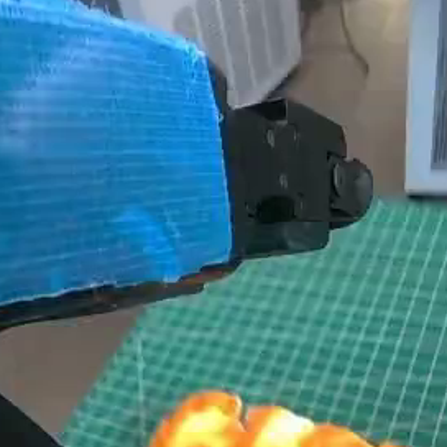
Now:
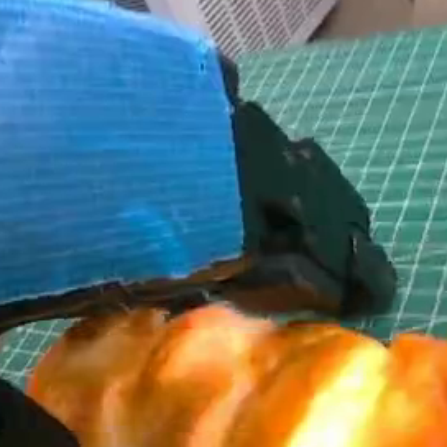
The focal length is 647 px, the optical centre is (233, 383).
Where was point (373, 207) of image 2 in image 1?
[358, 339]
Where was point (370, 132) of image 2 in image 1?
[357, 278]
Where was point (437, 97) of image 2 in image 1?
[402, 262]
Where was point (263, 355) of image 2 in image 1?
[310, 445]
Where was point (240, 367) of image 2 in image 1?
out of view
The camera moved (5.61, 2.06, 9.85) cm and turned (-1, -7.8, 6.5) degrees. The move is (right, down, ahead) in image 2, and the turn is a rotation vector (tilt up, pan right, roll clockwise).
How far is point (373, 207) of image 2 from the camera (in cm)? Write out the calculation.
In image 1: (358, 339)
Lens distortion: small
Corrected for the turn = (358, 339) rotated by (1, 7.8, -6.5) degrees = (446, 306)
Parallax in y = 306 - 207 = 99 px
Pixels from centre = 306 - 383 = -77 px
Depth = (focal length × move down - pixels from centre × move ahead) / parallax = (647 × 2.06 - (-77) × 9.85) / 99 = (1332.82 - (-758.45)) / 99 = 2091.27 / 99 = 21.1 cm
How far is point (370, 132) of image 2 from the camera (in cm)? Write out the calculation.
In image 1: (357, 278)
Lens distortion: small
Corrected for the turn = (357, 278) rotated by (1, 7.8, -6.5) degrees = (438, 243)
Parallax in y = 243 - 132 = 111 px
Pixels from centre = 243 - 383 = -140 px
Depth = (focal length × move down - pixels from centre × move ahead) / parallax = (647 × 2.06 - (-140) × 9.85) / 111 = (1332.82 - (-1379)) / 111 = 2711.82 / 111 = 24.4 cm
